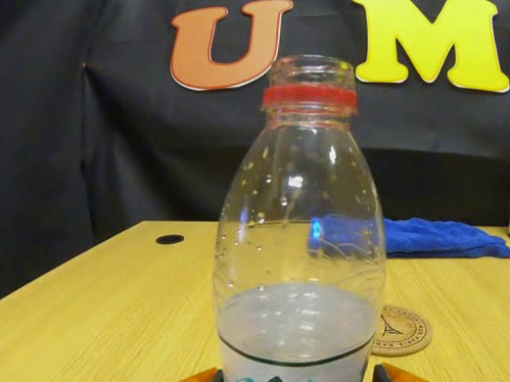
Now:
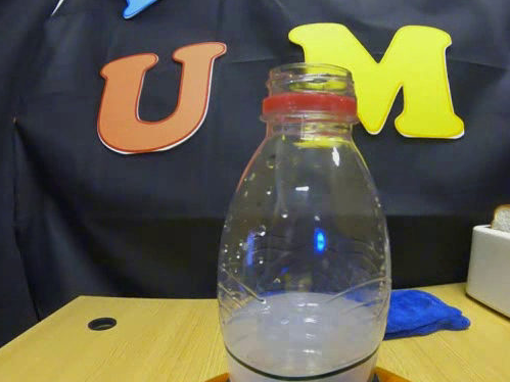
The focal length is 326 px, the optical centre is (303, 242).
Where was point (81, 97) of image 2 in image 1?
[152, 44]
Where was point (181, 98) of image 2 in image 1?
[252, 44]
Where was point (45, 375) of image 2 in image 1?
[116, 276]
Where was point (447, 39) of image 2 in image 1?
[493, 8]
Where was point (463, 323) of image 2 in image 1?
[507, 251]
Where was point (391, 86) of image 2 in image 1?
[444, 43]
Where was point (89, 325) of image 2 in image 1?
[156, 240]
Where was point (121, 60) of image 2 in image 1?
[191, 12]
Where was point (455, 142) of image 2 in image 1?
[501, 96]
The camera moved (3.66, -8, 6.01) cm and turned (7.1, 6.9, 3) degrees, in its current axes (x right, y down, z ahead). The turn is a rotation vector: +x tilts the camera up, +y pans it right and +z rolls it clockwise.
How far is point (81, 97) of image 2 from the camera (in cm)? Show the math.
Match in image 1: (152, 44)
Lens distortion: too large to triangulate
Estimated depth ≈ 53.8 cm
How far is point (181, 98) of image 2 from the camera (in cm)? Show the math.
Match in image 1: (252, 44)
Lens distortion: too large to triangulate
Estimated depth ≈ 55.7 cm
